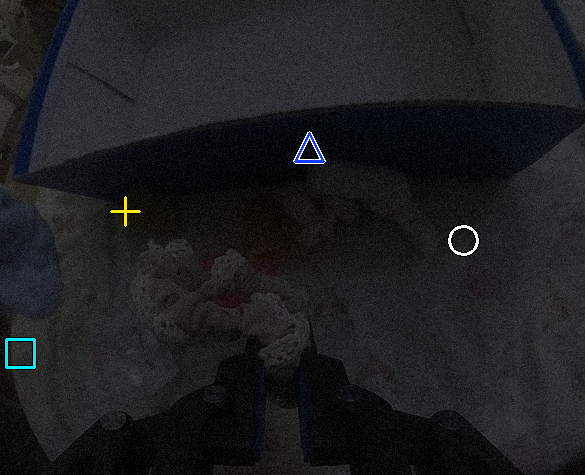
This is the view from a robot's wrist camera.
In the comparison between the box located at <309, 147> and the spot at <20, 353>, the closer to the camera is the box located at <309, 147>.
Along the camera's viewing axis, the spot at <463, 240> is eighteen centimetres out.
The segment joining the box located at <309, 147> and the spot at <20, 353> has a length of thirty-three centimetres.
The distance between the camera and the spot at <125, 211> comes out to twenty-three centimetres.
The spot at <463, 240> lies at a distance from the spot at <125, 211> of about twenty-four centimetres.
